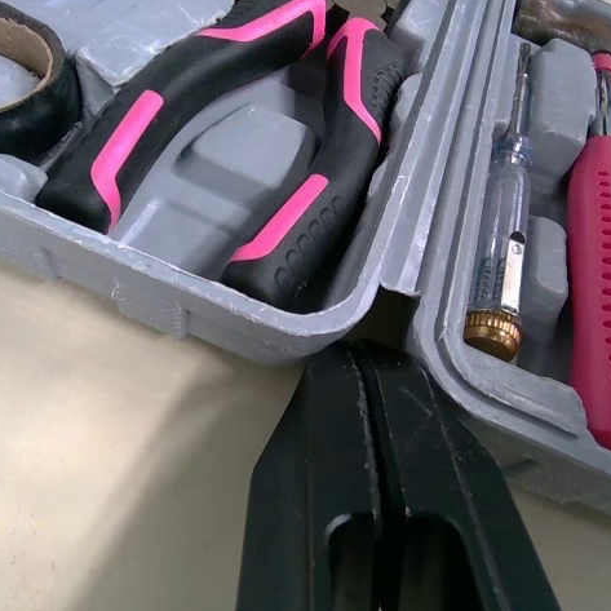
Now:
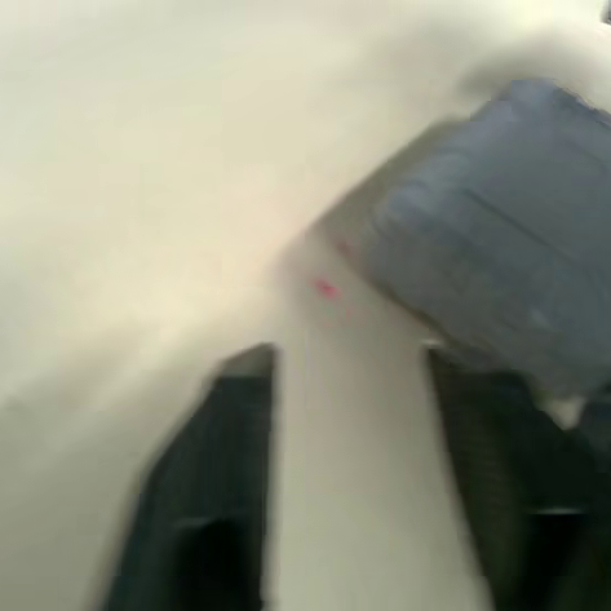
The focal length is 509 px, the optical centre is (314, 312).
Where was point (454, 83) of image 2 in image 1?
out of view
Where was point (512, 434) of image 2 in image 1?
on the gripper
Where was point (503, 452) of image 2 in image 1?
on the gripper
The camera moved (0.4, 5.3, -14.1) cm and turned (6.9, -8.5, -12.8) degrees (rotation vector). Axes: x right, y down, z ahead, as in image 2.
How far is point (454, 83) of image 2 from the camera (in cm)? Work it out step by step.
Same point in image 1: out of view, so can't triangulate
Depth by eye ≈ 34.5 cm
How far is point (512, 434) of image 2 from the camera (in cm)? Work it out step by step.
Same point in image 1: it moves with the camera, so can't triangulate
Depth by eye ≈ 6.7 cm
